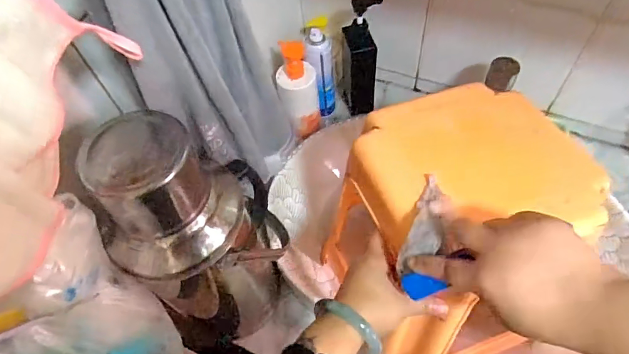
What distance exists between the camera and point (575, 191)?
0.430 meters

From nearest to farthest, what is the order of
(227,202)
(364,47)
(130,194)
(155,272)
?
(130,194), (155,272), (227,202), (364,47)

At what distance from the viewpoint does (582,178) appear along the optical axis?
17.15 inches

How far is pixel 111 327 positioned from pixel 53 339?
59 mm

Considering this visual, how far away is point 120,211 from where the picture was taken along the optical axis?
39.0 centimetres

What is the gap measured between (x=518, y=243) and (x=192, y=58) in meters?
0.318

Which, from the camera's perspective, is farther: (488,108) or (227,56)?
(488,108)

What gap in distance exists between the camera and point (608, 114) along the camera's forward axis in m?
0.789

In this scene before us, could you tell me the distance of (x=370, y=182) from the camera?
0.477 m

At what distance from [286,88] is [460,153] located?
376 millimetres

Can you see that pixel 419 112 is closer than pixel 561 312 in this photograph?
No

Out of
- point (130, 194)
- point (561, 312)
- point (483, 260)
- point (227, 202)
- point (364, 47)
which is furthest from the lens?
point (364, 47)

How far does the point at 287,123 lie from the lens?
78.7 cm

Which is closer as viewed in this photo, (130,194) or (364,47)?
(130,194)

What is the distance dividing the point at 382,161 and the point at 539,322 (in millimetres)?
222

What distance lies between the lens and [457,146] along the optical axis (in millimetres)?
490

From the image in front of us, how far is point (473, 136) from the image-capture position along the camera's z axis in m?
0.497

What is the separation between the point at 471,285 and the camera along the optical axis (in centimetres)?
35.0

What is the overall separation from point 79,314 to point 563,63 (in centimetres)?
80.2

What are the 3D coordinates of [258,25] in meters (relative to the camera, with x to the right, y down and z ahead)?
(-0.105, -0.285, 0.822)

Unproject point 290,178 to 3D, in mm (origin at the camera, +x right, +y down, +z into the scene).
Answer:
(-43, 2, 786)

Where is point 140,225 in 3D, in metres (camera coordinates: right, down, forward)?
(-0.163, 0.045, 0.411)

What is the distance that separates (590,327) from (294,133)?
0.585m
